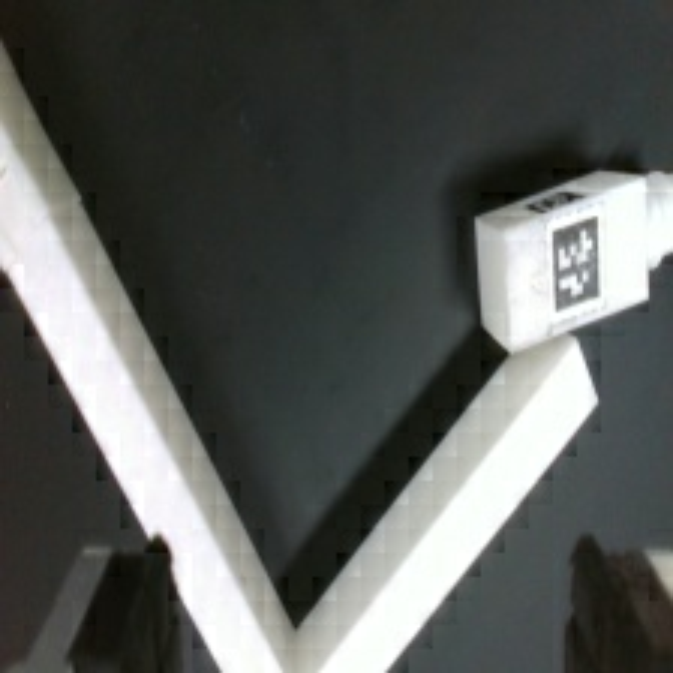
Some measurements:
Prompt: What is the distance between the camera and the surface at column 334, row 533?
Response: Around 235 mm.

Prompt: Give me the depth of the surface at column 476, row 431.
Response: 221 mm or so.

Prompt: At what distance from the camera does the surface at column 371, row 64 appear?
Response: It's about 209 mm away.

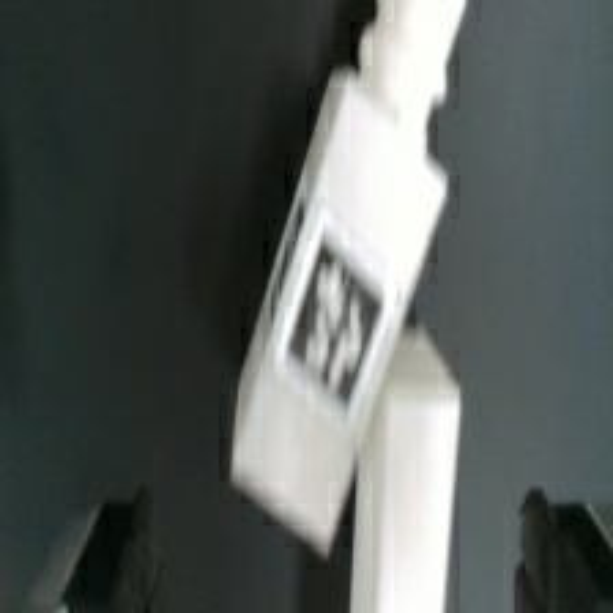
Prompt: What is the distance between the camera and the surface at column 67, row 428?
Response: Around 142 mm.

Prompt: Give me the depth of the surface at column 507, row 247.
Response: 149 mm or so.

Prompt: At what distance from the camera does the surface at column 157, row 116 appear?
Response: It's about 131 mm away.

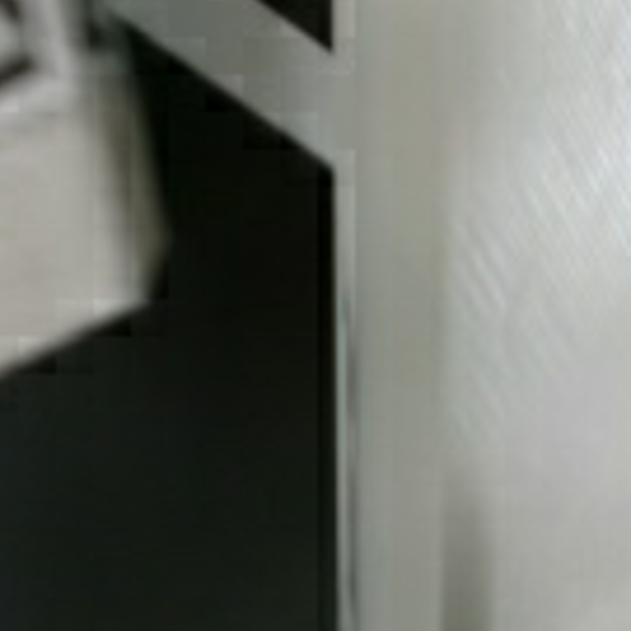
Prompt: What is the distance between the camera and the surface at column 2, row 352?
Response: Around 119 mm.

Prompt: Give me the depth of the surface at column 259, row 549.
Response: 160 mm or so.

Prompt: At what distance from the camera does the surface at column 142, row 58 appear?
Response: It's about 145 mm away.

